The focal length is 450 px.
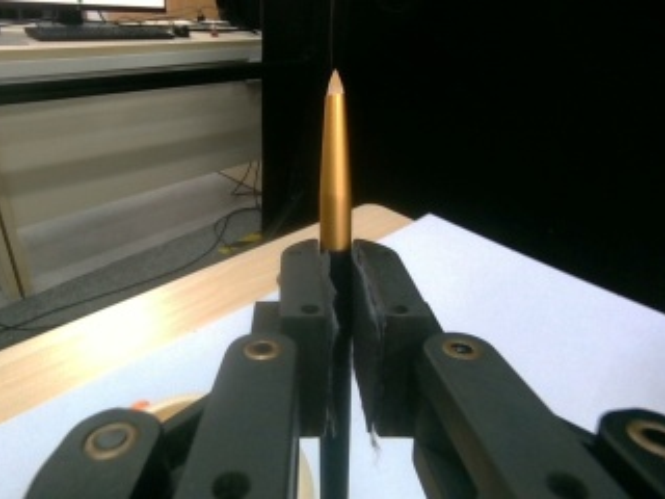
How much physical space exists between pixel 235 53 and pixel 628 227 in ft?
4.215

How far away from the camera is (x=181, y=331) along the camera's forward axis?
0.422 m

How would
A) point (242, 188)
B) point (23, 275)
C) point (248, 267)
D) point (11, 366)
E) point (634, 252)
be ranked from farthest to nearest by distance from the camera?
point (242, 188) → point (23, 275) → point (634, 252) → point (248, 267) → point (11, 366)

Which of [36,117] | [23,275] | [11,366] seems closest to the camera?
[11,366]

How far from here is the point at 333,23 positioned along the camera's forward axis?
1.319 meters

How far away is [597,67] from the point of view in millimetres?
898

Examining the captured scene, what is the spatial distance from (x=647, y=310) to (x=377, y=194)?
3.142ft

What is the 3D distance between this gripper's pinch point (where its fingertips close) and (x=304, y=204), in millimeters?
1489

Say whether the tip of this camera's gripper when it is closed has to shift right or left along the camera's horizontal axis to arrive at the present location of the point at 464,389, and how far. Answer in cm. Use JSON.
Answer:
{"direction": "right", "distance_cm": 1.8}

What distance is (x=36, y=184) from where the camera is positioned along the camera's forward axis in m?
1.246

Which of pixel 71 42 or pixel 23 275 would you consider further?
pixel 23 275

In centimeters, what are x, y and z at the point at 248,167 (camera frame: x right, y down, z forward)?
(-40.2, -38.9, 211.2)

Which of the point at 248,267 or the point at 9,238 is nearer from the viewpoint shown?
the point at 248,267

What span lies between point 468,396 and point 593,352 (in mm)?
454

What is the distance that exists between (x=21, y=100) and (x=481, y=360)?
3.290 feet

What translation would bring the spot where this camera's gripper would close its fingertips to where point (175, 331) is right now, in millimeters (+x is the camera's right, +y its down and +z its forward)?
(-150, 71, 307)

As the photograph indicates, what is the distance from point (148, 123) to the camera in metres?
1.465

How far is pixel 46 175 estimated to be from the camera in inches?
49.61

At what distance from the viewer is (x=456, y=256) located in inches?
22.52

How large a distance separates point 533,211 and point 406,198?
0.361 meters

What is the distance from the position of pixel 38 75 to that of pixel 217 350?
2.652ft

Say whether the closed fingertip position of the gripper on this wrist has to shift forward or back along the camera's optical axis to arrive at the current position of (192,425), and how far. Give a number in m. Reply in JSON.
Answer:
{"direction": "back", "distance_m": 0.050}

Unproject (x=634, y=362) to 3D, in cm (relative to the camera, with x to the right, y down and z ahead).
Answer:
(27.8, 10.5, 44.0)

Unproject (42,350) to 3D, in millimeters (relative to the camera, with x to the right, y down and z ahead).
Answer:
(-257, 89, 376)

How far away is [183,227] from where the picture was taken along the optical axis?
1.887 metres

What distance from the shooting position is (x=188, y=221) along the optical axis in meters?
1.905

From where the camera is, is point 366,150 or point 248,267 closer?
point 248,267
